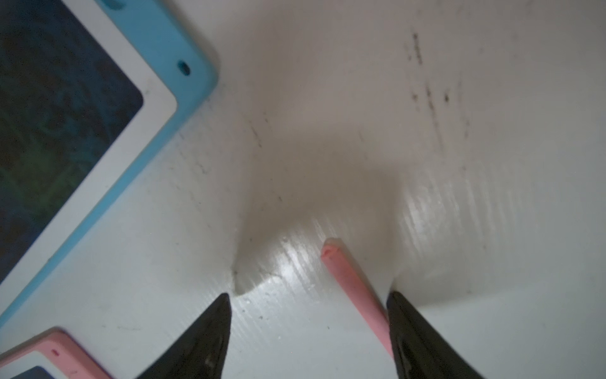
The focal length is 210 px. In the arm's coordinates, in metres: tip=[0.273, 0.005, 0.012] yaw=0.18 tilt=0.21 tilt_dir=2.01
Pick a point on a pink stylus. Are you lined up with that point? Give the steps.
Pink stylus: pixel (354, 281)
Where the gripper would land: (306, 302)
Offset right in the picture ≈ 0.021 m
Offset up in the picture ≈ 0.013 m
Picture right, in the arm's axes = (cos(yaw), sin(yaw)) = (cos(0.18), sin(0.18)) = (0.984, 0.179)
Picture up, in the arm's axes = (-sin(yaw), cos(yaw)) = (-0.179, 0.984)
Move = offset right * picture right + offset up * picture up = 0.021 * (0.984, 0.179) + 0.013 * (-0.179, 0.984) = (0.018, 0.017) m
New position = tip + move = (0.273, 0.005) + (0.018, 0.017) = (0.291, 0.022) m
Distance to move = sqrt(0.018^2 + 0.017^2) = 0.025 m
Lined up (within 0.02 m)? 0.025 >= 0.02, so no
